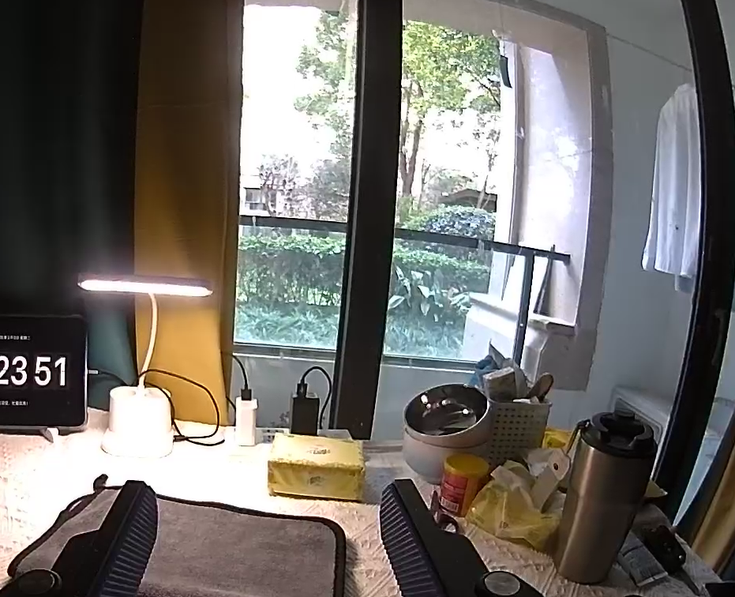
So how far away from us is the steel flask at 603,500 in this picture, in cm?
40.5cm
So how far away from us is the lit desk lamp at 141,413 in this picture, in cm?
62.8cm
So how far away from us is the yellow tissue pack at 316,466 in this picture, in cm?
55.7cm
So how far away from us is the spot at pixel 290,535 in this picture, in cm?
46.0cm
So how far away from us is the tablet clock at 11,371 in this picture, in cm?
58.0cm
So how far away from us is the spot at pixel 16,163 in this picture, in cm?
59.1cm
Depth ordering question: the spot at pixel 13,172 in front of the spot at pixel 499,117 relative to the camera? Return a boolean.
true
